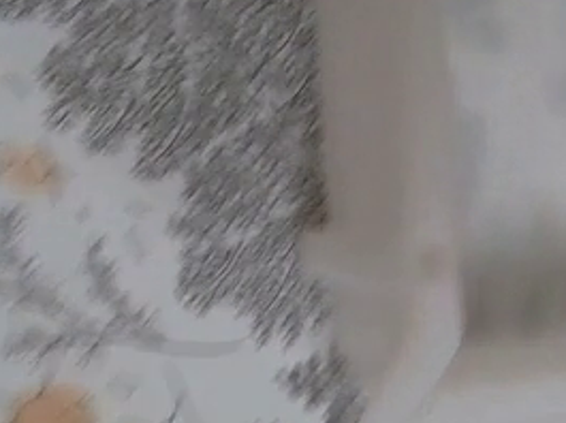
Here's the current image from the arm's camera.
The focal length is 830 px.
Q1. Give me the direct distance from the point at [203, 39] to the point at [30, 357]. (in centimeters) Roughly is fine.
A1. 10cm

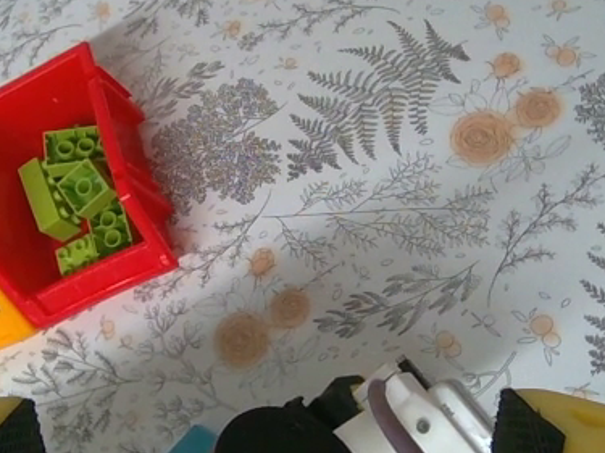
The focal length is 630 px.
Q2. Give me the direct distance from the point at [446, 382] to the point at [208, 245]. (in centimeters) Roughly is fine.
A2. 24cm

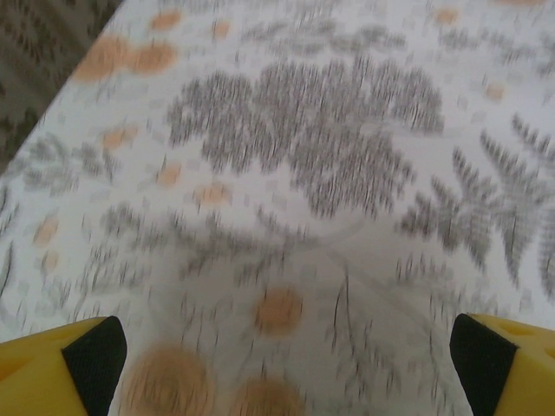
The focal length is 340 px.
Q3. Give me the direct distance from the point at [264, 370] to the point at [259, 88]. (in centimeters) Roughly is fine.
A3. 15cm

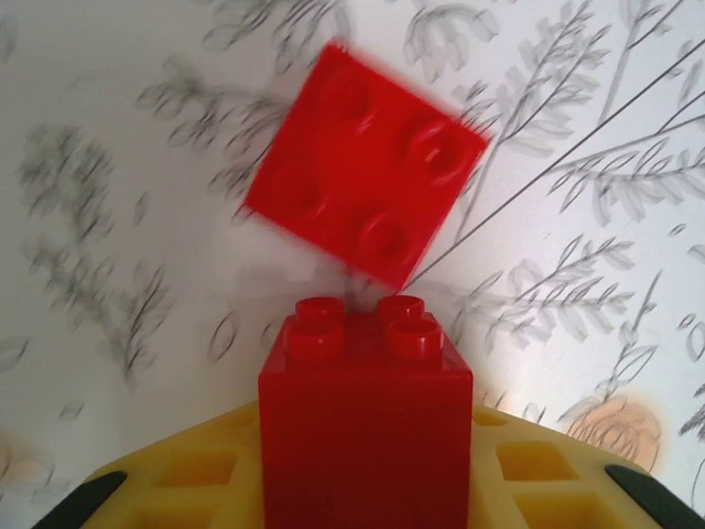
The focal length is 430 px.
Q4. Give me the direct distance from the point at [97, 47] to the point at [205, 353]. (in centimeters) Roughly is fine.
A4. 6cm

